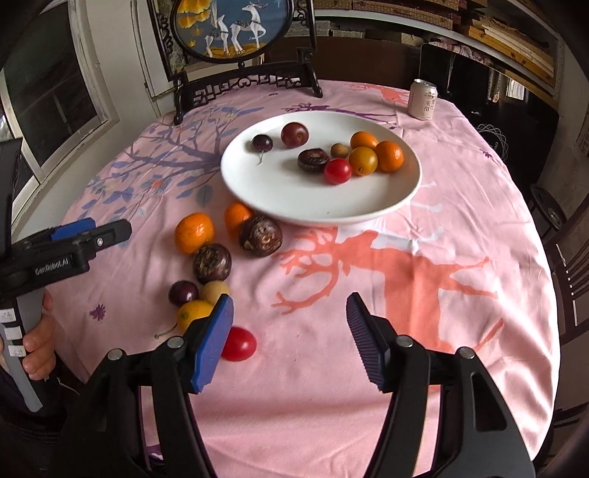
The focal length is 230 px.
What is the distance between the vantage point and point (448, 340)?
0.147m

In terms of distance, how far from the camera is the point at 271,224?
20.5cm

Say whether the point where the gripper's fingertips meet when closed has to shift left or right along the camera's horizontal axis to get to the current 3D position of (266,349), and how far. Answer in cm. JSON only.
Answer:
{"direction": "left", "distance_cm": 2.1}

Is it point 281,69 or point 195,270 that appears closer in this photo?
point 195,270

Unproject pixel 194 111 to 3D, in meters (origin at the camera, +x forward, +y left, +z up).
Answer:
(0.514, 0.269, 0.359)

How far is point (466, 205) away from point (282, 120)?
30.8 centimetres

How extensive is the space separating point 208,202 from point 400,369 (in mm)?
272

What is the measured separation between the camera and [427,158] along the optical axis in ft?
0.982

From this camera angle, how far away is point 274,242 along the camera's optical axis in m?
0.211

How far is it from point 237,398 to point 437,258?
22.4 cm

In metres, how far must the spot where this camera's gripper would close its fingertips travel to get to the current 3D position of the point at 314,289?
0.069

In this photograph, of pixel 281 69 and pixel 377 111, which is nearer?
pixel 377 111

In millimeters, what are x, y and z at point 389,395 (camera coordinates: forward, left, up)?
(131, -75, -119)

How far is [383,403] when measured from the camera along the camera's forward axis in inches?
4.97

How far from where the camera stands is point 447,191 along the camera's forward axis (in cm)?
25.2

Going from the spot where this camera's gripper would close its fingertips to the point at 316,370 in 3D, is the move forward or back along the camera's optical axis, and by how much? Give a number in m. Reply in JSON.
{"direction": "forward", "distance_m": 0.024}

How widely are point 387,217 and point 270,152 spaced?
0.618ft

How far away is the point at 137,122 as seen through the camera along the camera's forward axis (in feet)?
3.449

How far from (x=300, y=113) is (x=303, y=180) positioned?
15.7cm

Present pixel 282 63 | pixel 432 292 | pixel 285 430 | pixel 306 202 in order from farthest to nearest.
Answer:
pixel 282 63 → pixel 306 202 → pixel 432 292 → pixel 285 430

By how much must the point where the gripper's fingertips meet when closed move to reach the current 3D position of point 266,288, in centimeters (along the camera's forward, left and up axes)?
(7.0, 2.4, -0.7)

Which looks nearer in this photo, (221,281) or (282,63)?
(221,281)

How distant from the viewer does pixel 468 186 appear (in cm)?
25.5

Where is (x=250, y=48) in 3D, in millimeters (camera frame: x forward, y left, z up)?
(417, 106, 489)

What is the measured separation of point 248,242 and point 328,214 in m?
0.089

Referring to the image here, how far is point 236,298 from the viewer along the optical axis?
195mm

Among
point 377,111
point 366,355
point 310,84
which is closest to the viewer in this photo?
point 366,355
